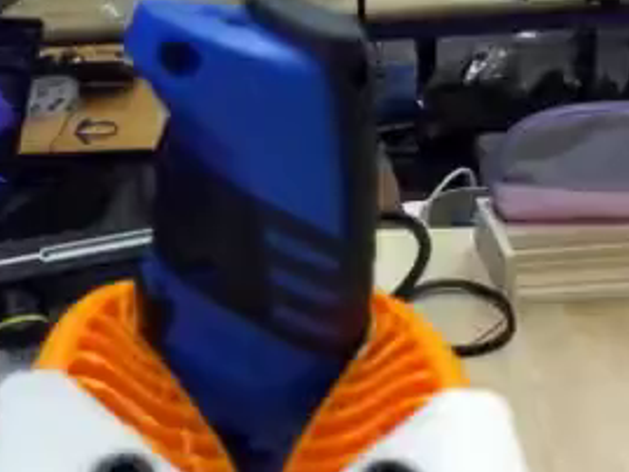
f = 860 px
How much extra depth does the surface at [503, 22] have over the surface at [277, 26] (mm)?
2056 mm.
400 mm: is the surface at [625, 227] farther than that from the camera? Write 1 for yes and 0 for no.
1
which of the surface at [50, 169] and the surface at [17, 251] does the camera see from farther away
The surface at [50, 169].
the surface at [111, 181] vs the surface at [333, 281], which is further away
The surface at [111, 181].
